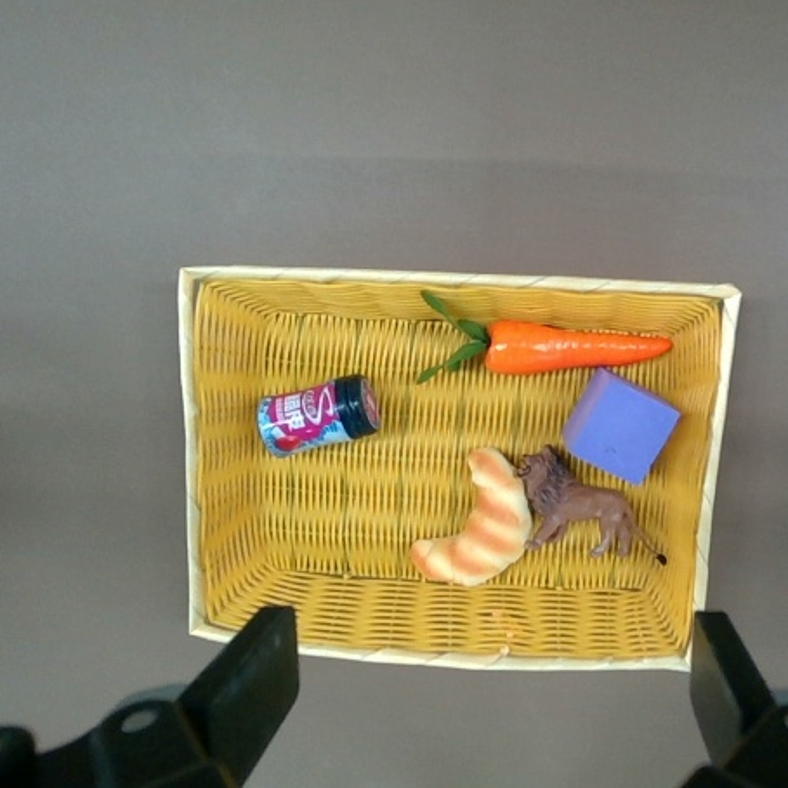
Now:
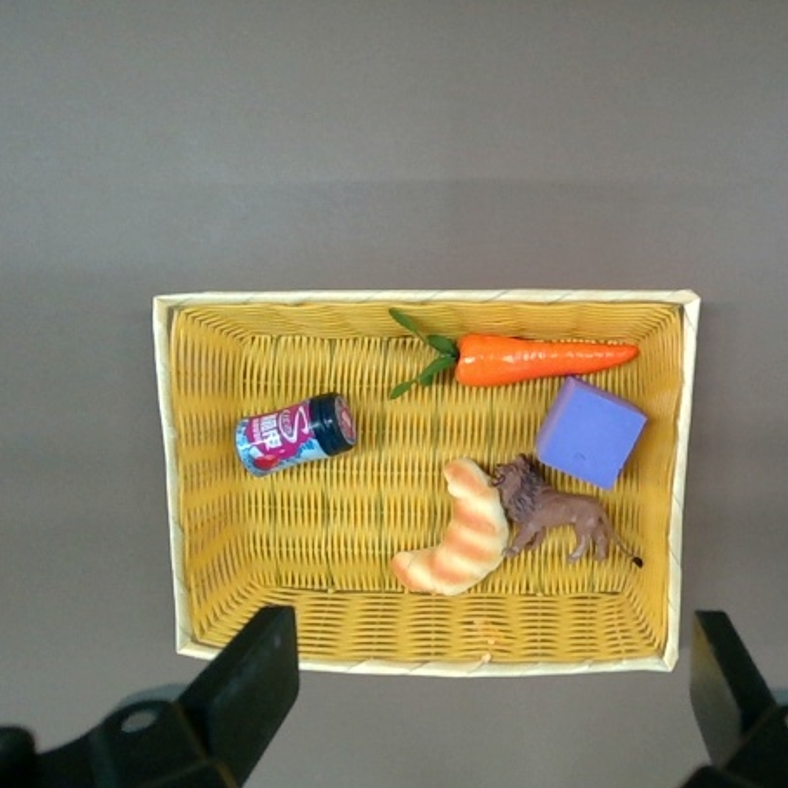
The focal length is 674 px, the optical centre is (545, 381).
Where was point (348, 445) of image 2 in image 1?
[372, 429]
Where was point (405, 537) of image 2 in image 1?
[424, 525]
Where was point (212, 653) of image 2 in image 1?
[224, 637]
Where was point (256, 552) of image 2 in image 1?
[271, 535]
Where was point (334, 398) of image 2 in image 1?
[359, 380]
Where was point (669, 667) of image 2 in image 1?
[689, 667]
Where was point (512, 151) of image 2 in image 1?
[552, 134]
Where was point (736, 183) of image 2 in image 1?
[779, 177]
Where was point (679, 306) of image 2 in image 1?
[719, 300]
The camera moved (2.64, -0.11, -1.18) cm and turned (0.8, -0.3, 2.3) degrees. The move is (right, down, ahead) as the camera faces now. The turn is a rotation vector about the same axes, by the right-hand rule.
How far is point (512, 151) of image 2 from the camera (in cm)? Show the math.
Match in image 1: (552, 134)
Lens distortion: small
Corrected for the turn = (552, 134) rotated by (-0.8, 0.3, -2.3) degrees = (546, 144)
Shift in x = 546 - 512 = 34 px
Pixels from centre = 546 - 545 = 1 px
Depth = (focal length * move right - pixels from centre * move ahead) / shift = (674 * 2.64 - 1 * (-1.18)) / 34 = (1779.36 - (-1.18)) / 34 = 1780.54 / 34 = 52.4 cm
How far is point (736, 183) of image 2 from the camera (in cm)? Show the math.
Match in image 1: (779, 177)
Lens distortion: small
Corrected for the turn = (779, 177) rotated by (-0.8, 0.3, -2.3) degrees = (774, 178)
Shift in x = 774 - 736 = 38 px
Pixels from centre = 774 - 545 = 229 px
Depth = (focal length * move right - pixels from centre * move ahead) / shift = (674 * 2.64 - 229 * (-1.18)) / 38 = (1779.36 - (-270.22)) / 38 = 2049.58 / 38 = 53.9 cm
